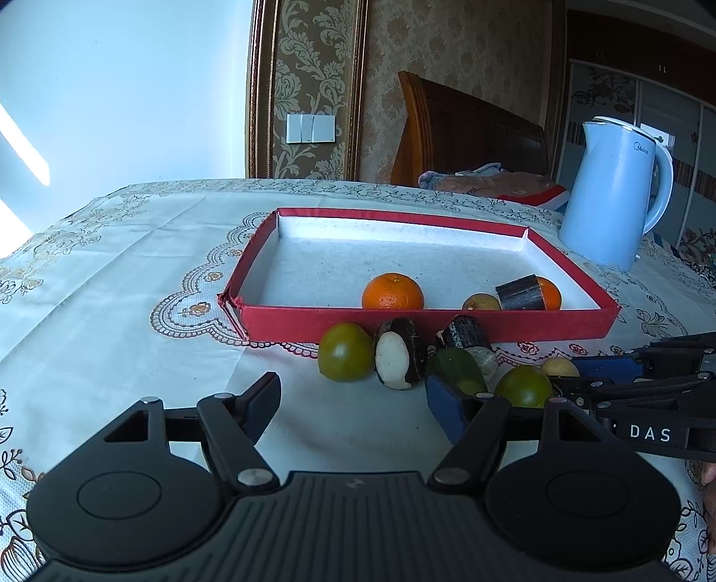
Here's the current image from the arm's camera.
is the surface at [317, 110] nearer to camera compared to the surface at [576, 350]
No
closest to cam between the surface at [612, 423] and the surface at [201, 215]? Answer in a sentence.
The surface at [612, 423] is in front.
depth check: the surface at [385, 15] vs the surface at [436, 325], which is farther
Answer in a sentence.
I'd go with the surface at [385, 15].
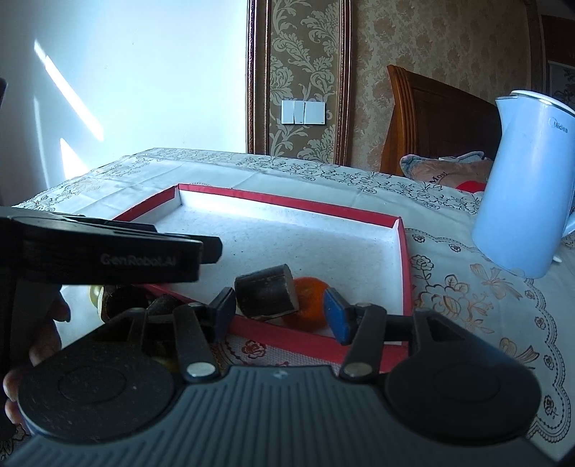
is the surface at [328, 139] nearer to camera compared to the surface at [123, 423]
No
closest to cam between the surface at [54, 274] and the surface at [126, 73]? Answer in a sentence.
The surface at [54, 274] is in front.
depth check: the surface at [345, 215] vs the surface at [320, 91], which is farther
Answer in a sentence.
I'd go with the surface at [320, 91].
